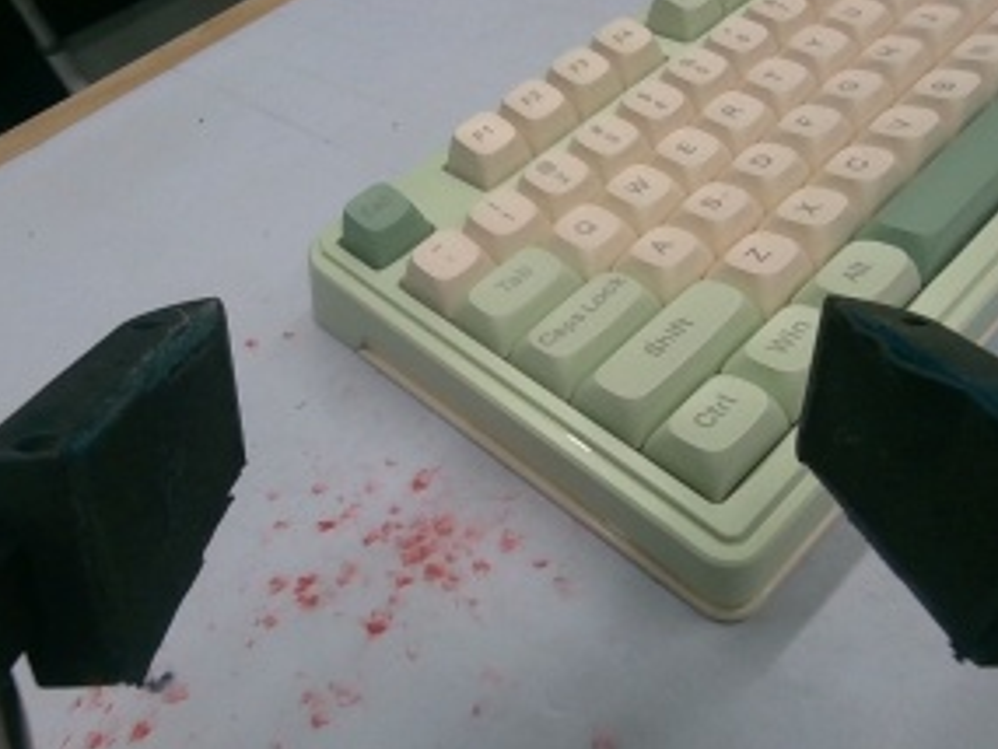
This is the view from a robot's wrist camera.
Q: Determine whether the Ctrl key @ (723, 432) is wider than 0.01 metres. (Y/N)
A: Y
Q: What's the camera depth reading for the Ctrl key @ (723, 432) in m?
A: 0.138 metres or so.
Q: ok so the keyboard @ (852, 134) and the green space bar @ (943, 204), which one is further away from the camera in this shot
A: The farther one is the keyboard.
